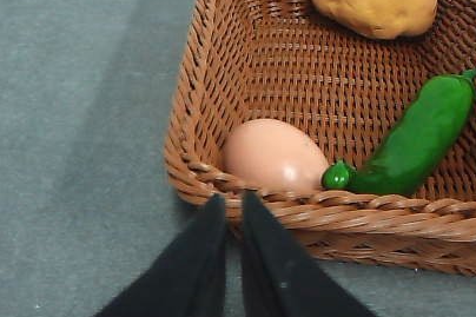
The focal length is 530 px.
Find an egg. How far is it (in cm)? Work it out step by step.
Pixel: (270, 153)
Edge pixels: (224, 147), (326, 162)
Apparent size = √((326 - 224)² + (162 - 147)²) = 103 px
Actual size ≈ 5.1 cm
Distance = focal length · actual size / apparent size = 530 · 5.1 / 103 = 26.2 cm
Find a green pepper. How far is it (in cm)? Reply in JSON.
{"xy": [428, 130], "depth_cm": 28.4}
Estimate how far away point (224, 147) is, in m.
0.274
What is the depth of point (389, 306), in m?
0.237
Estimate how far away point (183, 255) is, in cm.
9.2
